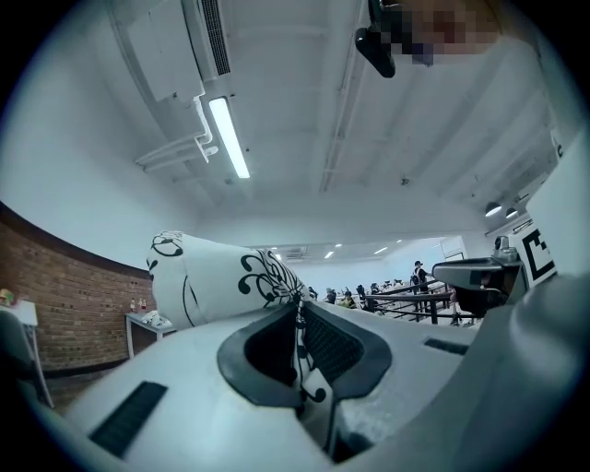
measured depth of pixel x=348, y=261: 541 cm
sensor-to-pixel x=356, y=236 distance: 288 cm
estimated depth of pixel x=372, y=165: 263 cm
